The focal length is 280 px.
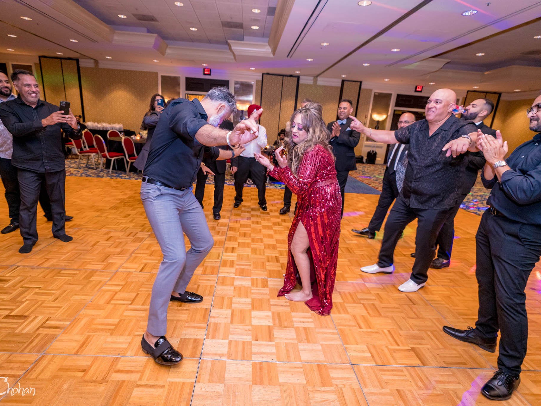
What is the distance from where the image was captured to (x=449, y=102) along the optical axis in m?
2.22

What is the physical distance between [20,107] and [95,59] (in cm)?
1069

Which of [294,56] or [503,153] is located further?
[294,56]

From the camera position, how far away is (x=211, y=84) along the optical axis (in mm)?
11801

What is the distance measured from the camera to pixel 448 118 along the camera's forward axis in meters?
2.29

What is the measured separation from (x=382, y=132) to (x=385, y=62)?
7134 millimetres

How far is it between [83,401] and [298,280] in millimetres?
1646

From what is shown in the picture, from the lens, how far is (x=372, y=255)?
3315 millimetres

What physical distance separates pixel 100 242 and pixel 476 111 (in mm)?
4372

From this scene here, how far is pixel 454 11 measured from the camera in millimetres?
4549

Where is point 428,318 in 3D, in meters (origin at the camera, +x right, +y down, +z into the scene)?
(1.26, 0.92, 2.29)

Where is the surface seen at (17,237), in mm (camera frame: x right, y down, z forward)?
(-2779, 383, 2939)

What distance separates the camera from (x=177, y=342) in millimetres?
1774

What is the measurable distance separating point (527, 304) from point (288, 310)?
221 cm

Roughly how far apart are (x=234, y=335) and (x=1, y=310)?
5.43ft

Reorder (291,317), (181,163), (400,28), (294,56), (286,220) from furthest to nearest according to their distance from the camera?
(294,56) → (400,28) → (286,220) → (291,317) → (181,163)

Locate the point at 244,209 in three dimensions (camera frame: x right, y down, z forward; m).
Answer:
(-0.44, 0.11, 4.61)

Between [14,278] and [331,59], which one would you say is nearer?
[14,278]

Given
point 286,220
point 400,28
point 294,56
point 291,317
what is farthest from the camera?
point 294,56

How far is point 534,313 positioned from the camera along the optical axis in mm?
2492

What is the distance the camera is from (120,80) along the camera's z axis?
37.5 feet

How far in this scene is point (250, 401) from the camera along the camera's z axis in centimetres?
145

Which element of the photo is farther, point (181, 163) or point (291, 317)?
point (291, 317)
